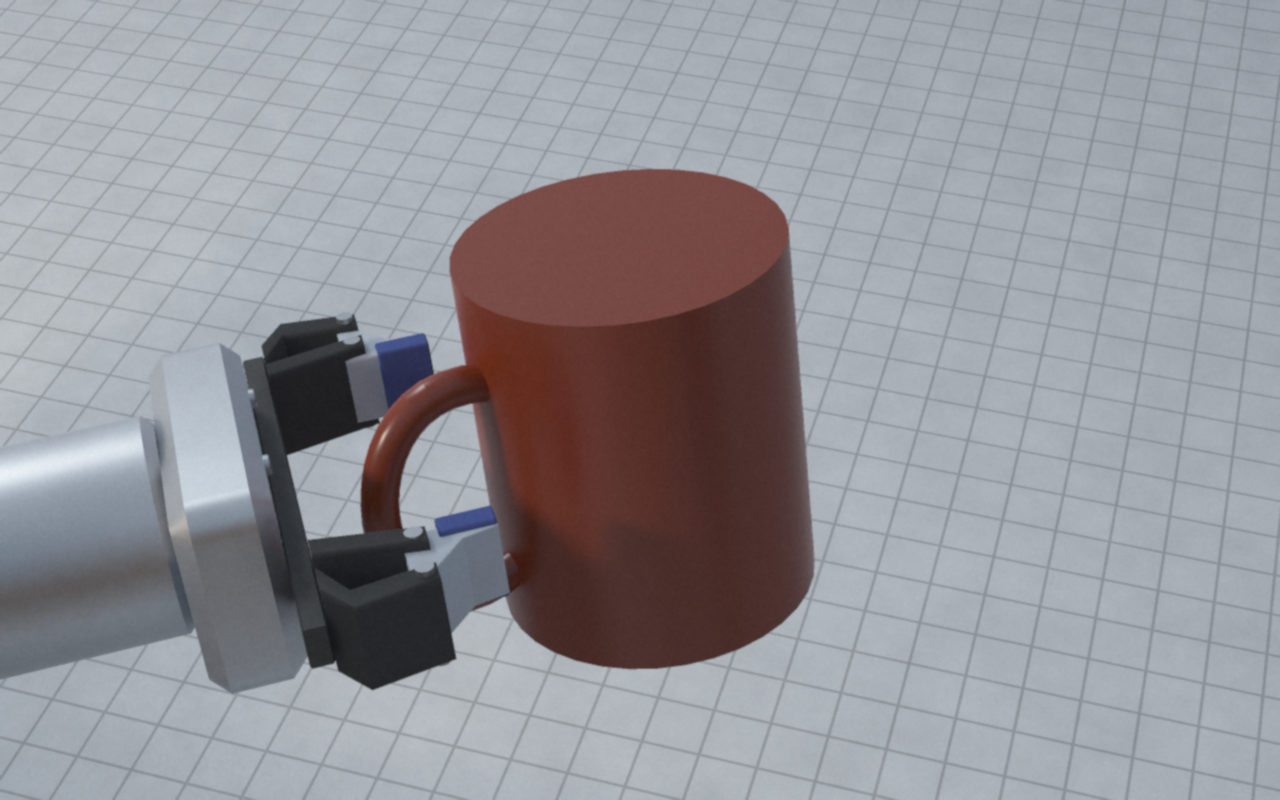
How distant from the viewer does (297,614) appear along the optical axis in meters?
0.51

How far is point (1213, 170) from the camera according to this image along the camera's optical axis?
2377 mm

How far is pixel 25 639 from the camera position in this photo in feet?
1.66

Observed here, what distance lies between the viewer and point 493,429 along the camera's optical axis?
0.53 metres

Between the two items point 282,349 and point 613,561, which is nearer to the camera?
point 613,561

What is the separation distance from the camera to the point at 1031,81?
251.2 cm

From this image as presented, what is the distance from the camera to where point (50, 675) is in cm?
181.8

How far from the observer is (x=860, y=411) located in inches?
81.62

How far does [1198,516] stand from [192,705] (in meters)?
0.93

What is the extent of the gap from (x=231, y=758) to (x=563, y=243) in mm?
1305

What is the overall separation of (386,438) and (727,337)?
0.09 metres

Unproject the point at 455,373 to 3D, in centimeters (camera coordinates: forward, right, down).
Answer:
(51.9, -4.5, -0.7)

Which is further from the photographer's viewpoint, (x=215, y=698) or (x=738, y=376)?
(x=215, y=698)

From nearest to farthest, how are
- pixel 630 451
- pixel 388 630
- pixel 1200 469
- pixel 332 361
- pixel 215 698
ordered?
pixel 388 630 → pixel 630 451 → pixel 332 361 → pixel 215 698 → pixel 1200 469

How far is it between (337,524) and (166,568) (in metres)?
1.46

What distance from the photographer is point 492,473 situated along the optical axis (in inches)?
21.31

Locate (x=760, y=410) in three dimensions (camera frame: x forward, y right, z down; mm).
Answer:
(520, 30, 3)

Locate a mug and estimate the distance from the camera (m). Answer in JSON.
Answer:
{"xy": [628, 414], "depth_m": 0.504}
